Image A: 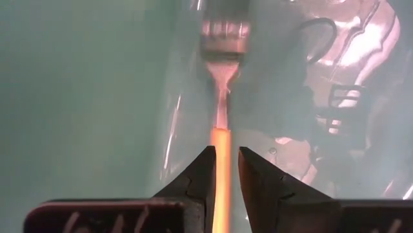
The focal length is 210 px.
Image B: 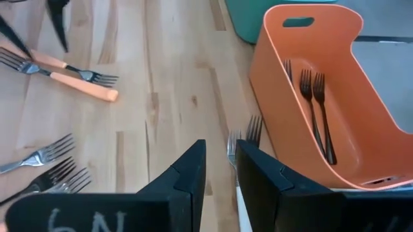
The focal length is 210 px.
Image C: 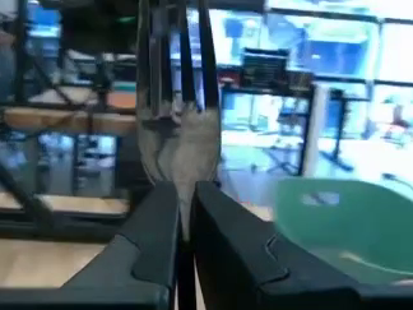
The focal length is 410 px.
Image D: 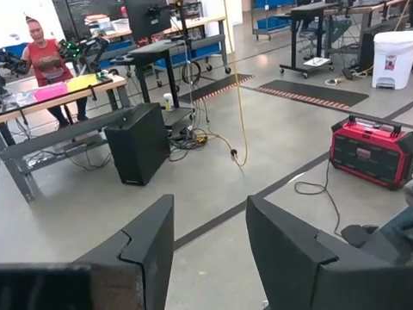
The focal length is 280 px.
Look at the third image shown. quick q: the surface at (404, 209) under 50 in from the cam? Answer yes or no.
Yes
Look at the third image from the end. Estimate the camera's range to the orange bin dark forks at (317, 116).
The camera is 14.9 in from the orange bin dark forks at (317, 116).
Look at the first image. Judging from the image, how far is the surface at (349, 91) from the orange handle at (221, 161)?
It's about 3.1 in.
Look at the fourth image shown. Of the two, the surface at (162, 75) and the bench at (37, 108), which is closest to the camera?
That would be the bench at (37, 108).
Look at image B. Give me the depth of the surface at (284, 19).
Estimated at 13.3 in.
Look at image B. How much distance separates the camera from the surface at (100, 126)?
It's about 12.4 in away.
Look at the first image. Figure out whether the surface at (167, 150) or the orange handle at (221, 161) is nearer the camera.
The orange handle at (221, 161) is the nearer one.
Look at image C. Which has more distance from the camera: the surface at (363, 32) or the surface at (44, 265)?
Probably the surface at (363, 32).
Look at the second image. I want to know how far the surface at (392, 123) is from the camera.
12.1 in, roughly.
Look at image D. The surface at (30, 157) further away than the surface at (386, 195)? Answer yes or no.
Yes
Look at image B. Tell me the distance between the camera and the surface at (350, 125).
Estimated at 14.5 in.
